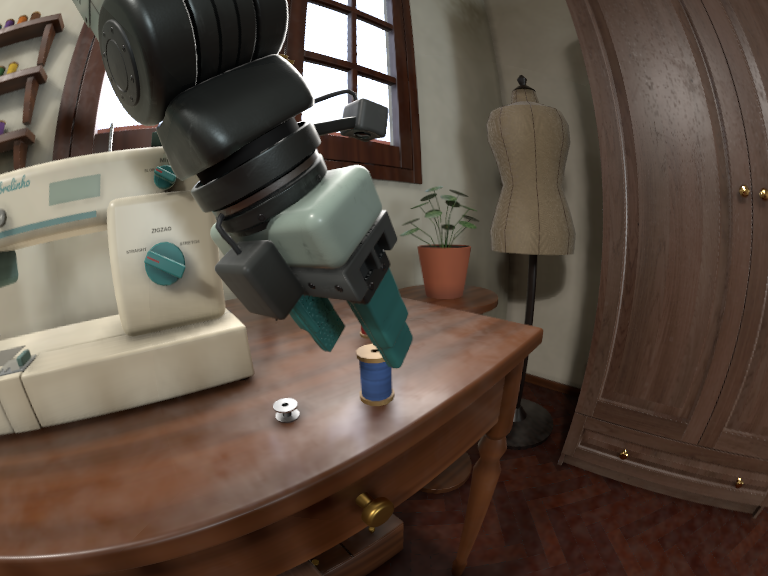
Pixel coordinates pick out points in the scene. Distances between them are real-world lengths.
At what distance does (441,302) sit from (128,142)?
86.0cm

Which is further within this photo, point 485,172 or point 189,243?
point 485,172

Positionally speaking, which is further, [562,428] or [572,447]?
[562,428]

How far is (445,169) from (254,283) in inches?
44.58

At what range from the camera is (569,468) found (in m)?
0.871

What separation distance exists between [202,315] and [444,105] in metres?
1.199

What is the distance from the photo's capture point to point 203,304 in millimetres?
266

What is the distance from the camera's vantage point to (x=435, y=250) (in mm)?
774

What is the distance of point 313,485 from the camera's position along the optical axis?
154mm

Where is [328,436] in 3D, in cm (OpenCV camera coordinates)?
(-4.1, 10.9, 19.8)

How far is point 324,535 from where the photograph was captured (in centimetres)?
19.5

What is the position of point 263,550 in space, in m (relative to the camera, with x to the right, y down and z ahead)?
(-0.094, 0.205, 0.156)

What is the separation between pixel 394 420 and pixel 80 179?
14.17 inches

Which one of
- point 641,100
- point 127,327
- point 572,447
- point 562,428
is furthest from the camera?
point 562,428

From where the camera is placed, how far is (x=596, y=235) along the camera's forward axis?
1176 mm

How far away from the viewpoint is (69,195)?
15.6 cm

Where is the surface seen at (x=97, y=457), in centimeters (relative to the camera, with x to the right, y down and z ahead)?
(-22.1, 13.1, 12.6)

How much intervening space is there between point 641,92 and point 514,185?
583mm

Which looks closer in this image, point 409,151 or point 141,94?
point 141,94

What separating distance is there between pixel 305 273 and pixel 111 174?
24.6cm

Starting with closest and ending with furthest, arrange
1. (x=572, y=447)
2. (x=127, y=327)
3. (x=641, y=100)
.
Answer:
(x=127, y=327) < (x=641, y=100) < (x=572, y=447)

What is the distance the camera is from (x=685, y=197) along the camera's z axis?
489mm

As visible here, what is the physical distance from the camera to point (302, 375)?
0.292 meters
